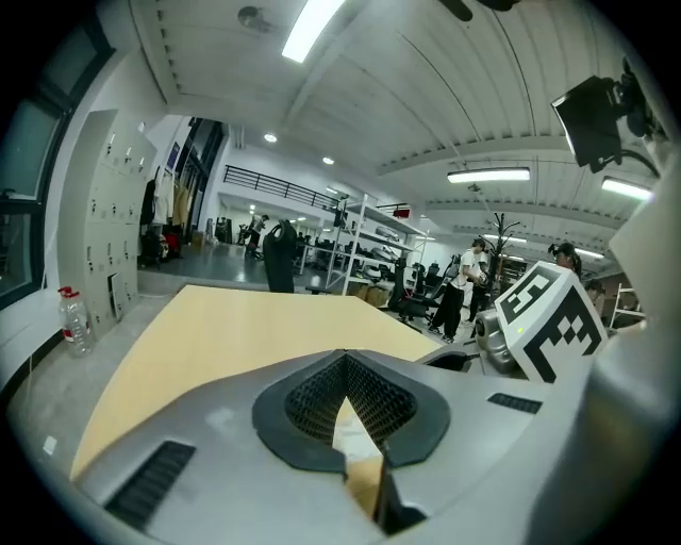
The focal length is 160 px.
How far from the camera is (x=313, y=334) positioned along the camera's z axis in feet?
1.687

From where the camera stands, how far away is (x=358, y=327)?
652mm

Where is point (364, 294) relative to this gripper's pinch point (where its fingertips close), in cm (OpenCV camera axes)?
(35.7, 33.1, 268.9)

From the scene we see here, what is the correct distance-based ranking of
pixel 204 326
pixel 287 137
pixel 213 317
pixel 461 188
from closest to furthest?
pixel 204 326, pixel 213 317, pixel 287 137, pixel 461 188

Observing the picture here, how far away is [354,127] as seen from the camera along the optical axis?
1.811 meters

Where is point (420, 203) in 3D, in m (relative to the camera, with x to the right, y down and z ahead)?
(1.965, -1.753, 3.703)

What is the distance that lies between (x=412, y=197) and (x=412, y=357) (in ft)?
13.047

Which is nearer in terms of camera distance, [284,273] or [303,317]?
[303,317]

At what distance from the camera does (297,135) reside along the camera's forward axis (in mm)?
1923

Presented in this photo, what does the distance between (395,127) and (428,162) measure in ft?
2.400

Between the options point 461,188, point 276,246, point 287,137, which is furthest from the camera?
point 461,188

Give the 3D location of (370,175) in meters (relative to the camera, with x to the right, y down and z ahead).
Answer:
(0.526, -1.891, 2.828)

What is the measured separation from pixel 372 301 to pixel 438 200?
9.917 ft

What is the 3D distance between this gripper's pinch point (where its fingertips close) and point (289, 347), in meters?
0.378

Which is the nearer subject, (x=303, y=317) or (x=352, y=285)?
(x=303, y=317)

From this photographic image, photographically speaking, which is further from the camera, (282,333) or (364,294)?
(364,294)

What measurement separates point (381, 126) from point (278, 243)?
6.965 ft

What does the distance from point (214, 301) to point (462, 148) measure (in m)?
2.885

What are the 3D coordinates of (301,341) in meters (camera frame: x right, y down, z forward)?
(-0.128, 0.210, 0.462)

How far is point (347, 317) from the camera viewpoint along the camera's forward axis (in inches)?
28.63

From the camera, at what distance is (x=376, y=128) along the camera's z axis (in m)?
1.750

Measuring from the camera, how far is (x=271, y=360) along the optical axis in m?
0.346

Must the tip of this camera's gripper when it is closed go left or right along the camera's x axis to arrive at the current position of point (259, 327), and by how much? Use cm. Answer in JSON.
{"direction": "left", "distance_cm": 27.8}

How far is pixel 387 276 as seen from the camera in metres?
3.381

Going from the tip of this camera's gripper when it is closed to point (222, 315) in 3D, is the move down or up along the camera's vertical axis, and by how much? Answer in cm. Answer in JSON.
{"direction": "down", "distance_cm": 9.1}

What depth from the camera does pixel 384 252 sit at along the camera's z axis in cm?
301.9

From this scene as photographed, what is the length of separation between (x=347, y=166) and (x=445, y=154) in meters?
1.647
